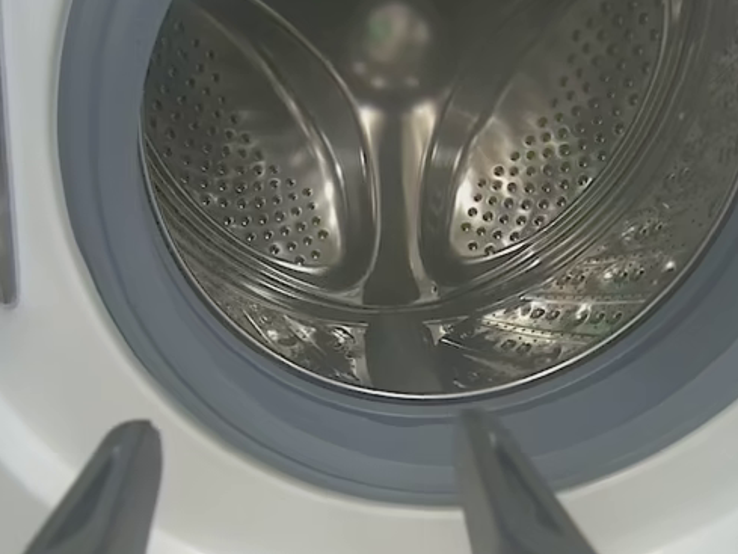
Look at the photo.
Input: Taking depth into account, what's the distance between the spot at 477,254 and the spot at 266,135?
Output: 21.0 centimeters.
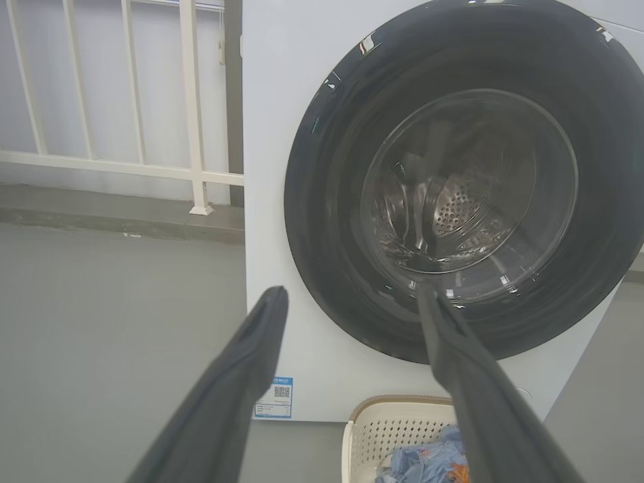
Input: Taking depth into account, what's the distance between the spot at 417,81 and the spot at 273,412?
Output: 56.5 centimeters.
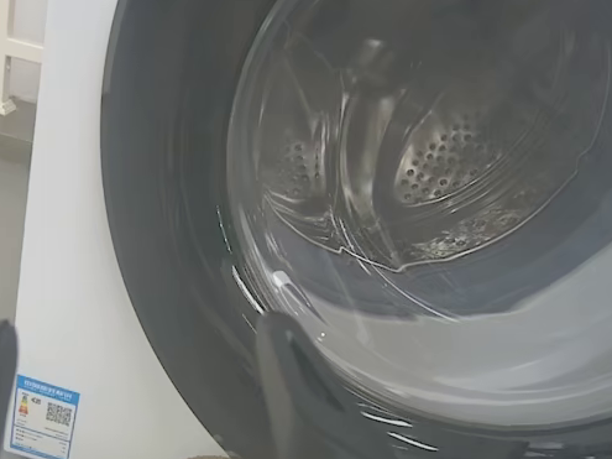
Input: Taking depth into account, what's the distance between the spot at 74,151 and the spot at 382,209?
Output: 24.9 centimeters.
